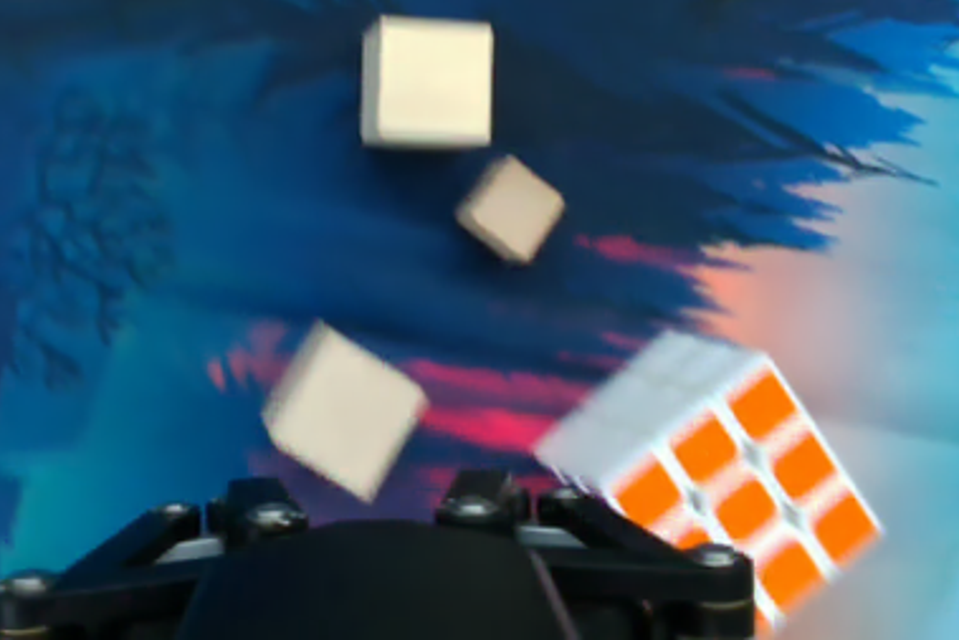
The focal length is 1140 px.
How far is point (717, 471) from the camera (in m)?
0.29
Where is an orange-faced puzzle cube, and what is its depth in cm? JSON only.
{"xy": [692, 446], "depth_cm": 28.5}
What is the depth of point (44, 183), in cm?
31.2
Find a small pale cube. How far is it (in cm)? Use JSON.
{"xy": [345, 411], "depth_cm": 29.6}
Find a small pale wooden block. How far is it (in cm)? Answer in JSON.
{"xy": [512, 208], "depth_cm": 31.6}
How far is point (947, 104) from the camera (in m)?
0.36
